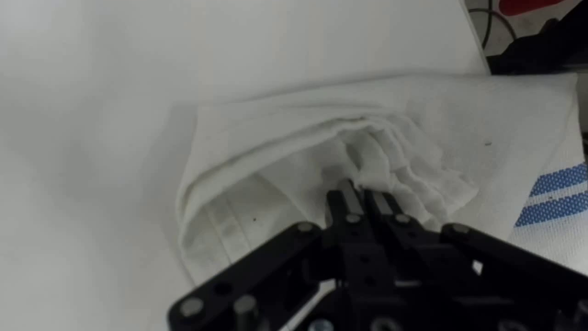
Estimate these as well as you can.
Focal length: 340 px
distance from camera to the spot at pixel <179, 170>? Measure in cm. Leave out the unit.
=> 17.5
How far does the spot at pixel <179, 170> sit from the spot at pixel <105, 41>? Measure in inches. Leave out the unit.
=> 2.7
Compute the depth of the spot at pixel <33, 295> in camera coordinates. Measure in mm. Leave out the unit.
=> 184
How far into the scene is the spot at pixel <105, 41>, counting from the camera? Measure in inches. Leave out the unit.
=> 6.0
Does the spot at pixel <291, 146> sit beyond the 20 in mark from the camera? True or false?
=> false
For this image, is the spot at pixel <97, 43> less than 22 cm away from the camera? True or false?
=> true
